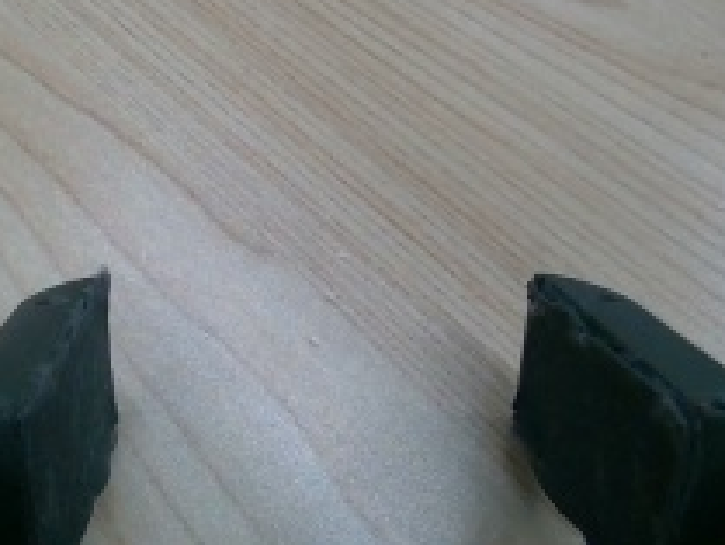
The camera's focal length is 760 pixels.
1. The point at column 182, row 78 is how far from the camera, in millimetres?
140 millimetres
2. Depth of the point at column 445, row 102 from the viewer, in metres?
0.144 metres
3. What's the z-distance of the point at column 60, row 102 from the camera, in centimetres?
13.4 centimetres
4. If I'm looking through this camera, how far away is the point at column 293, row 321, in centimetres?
11.6 centimetres
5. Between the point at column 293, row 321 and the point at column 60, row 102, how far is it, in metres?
0.062 metres
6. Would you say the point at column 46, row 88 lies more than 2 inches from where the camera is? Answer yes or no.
Yes
